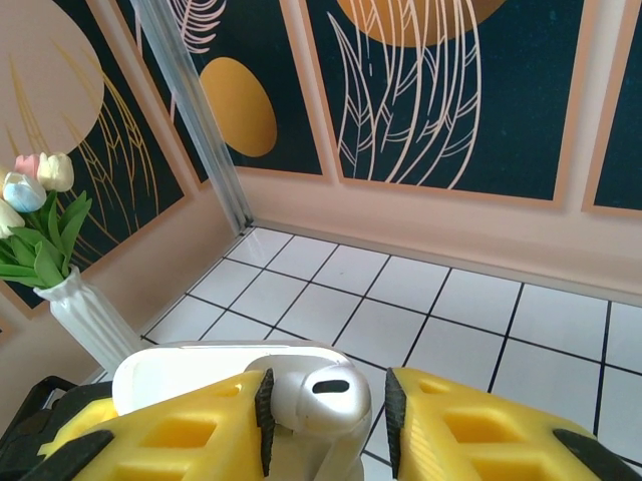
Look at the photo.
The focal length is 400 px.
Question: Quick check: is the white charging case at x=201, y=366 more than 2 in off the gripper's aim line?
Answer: no

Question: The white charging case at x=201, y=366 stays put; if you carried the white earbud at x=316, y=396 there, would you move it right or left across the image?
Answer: left

